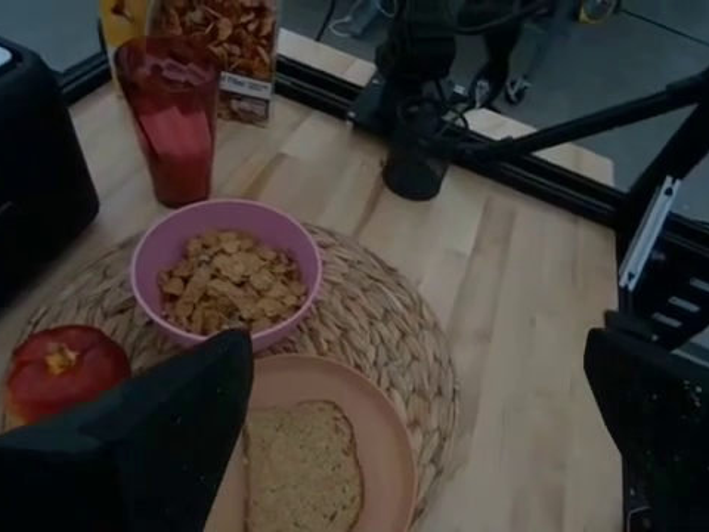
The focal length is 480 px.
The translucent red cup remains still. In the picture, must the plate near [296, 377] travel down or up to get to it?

Up.

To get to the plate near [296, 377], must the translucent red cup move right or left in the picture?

Right.

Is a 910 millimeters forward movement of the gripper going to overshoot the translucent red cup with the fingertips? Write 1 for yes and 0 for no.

1

